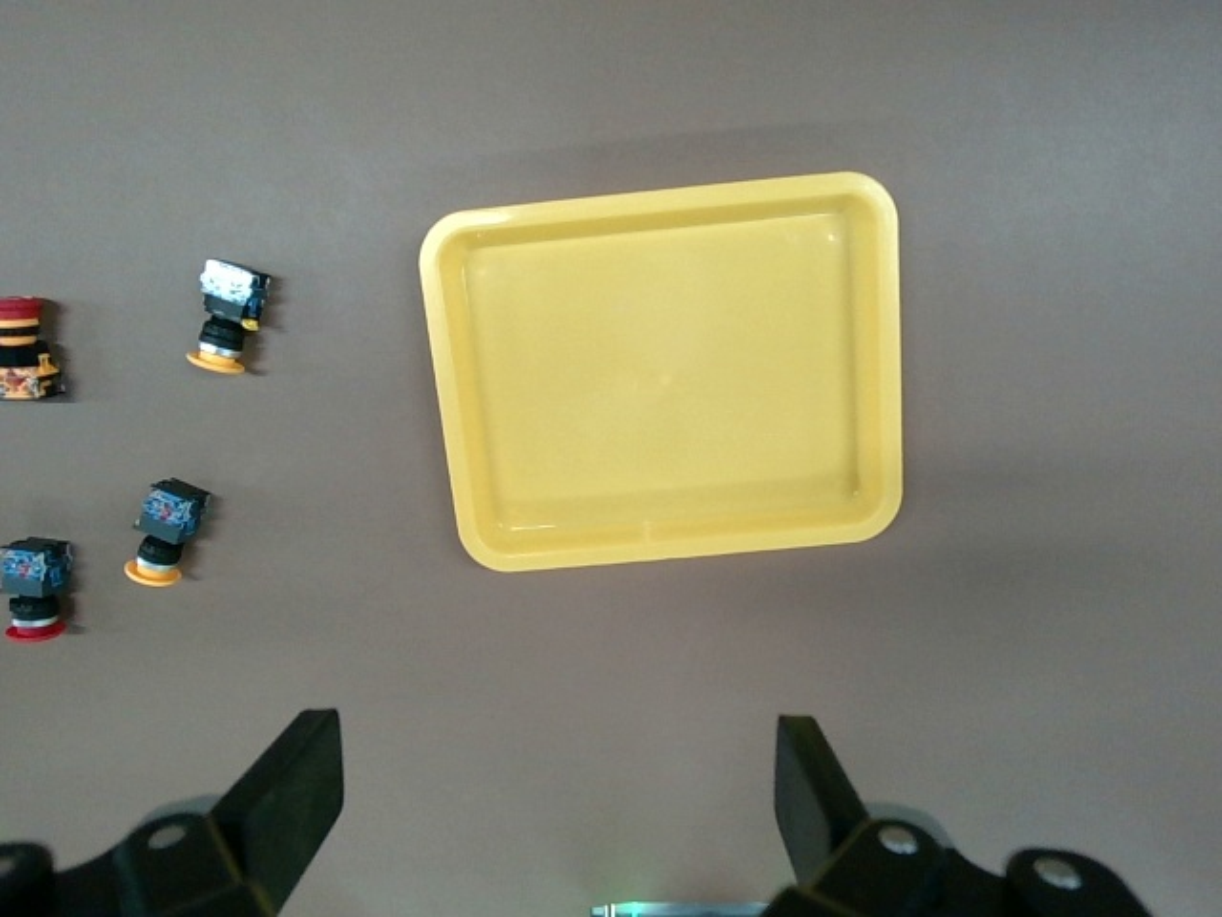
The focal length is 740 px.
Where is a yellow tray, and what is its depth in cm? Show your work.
Pixel: (671, 203)
Endpoints: (438, 396), (902, 352)
Apparent size = √((902 - 438)² + (396 - 352)²) = 466 px
Physical size ≈ 33.6 cm
Depth = focal length · physical size / apparent size = 740 · 33.6 / 466 = 53.4 cm
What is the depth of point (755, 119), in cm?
51.7
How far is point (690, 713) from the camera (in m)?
0.61
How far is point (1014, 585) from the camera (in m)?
0.58
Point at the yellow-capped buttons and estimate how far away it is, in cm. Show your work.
Pixel: (165, 532)
Endpoints: (144, 585), (184, 482)
Apparent size = √((184 - 144)² + (585 - 482)²) = 110 px
Physical size ≈ 8.6 cm
Depth = focal length · physical size / apparent size = 740 · 8.6 / 110 = 57.9 cm
